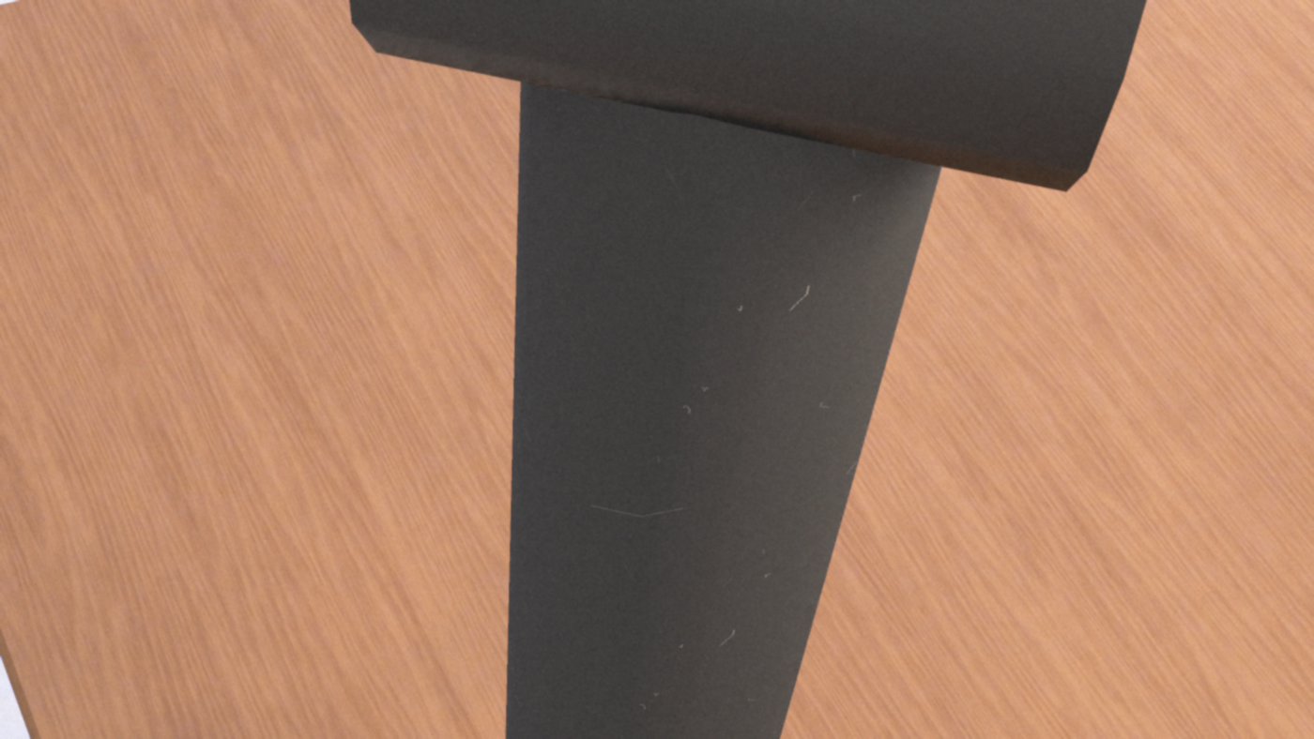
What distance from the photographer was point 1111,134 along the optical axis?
132.1 centimetres

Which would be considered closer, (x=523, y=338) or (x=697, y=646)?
(x=523, y=338)

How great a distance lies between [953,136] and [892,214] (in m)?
0.063

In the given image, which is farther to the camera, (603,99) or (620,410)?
(620,410)

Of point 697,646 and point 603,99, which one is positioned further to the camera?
point 697,646

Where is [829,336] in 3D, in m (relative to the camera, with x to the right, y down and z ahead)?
(0.032, -0.006, 0.427)

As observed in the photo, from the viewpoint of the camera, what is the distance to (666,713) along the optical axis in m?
0.565

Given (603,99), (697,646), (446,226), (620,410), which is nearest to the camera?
(603,99)

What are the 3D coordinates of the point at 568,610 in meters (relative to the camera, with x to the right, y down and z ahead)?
(-0.021, 0.056, 0.536)

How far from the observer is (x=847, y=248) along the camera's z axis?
15.86 inches

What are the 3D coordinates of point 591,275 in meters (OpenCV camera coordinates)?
(-0.012, -0.017, 0.418)

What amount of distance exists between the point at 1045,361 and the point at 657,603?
0.715 meters

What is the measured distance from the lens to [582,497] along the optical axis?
488 mm

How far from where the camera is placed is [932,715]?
1.044 m

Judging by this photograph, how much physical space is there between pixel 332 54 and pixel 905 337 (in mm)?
365

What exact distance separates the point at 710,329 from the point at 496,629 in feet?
2.139

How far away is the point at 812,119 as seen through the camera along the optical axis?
0.347m

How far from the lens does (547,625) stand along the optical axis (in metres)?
0.555

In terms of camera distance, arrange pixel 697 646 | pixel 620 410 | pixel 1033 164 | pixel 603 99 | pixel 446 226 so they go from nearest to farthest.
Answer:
pixel 1033 164, pixel 603 99, pixel 620 410, pixel 697 646, pixel 446 226

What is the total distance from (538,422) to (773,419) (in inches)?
2.38

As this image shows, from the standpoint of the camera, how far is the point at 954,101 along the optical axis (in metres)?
0.333

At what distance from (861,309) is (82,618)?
686mm

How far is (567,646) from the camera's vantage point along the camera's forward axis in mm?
553
